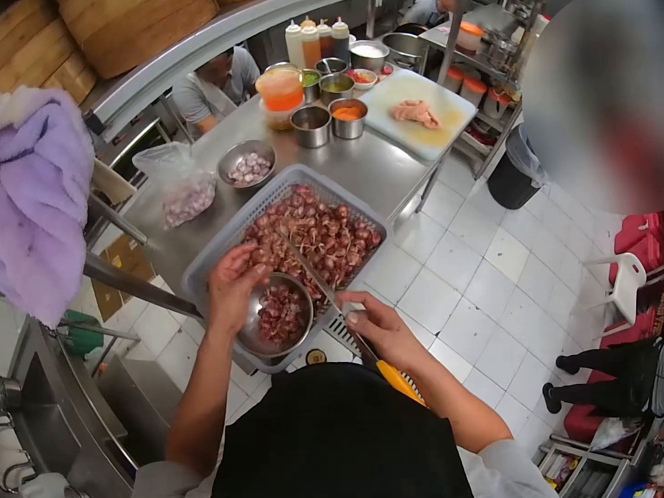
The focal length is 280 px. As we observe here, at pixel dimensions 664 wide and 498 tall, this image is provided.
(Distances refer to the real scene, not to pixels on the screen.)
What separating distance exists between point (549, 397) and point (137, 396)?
2.170 m

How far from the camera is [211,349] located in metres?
0.379

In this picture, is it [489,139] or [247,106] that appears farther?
[489,139]

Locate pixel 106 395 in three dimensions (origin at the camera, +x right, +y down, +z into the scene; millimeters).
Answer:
(-1084, 681, 874)

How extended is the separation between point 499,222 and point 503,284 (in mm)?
414

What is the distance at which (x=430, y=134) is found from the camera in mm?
822

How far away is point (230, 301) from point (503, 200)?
5.844 feet

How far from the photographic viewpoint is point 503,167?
58.92 inches

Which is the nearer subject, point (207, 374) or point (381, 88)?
point (207, 374)

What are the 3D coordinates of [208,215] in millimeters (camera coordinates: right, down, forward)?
(-353, -101, 749)

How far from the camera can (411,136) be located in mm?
823

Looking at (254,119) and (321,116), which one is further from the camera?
(254,119)

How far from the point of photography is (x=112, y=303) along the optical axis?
1.431 metres

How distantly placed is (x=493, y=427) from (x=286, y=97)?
922 mm

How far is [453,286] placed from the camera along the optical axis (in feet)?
4.858

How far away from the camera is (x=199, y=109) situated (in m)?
0.977

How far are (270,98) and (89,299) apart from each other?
1797 millimetres

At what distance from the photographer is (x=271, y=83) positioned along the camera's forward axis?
708 millimetres

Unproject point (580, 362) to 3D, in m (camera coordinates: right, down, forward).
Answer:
(1.613, 0.669, 1.135)

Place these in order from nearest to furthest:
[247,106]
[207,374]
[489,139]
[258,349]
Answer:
1. [207,374]
2. [258,349]
3. [247,106]
4. [489,139]

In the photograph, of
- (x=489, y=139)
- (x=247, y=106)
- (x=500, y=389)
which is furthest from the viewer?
(x=489, y=139)

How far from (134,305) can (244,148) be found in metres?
1.398

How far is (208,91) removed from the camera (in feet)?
3.170
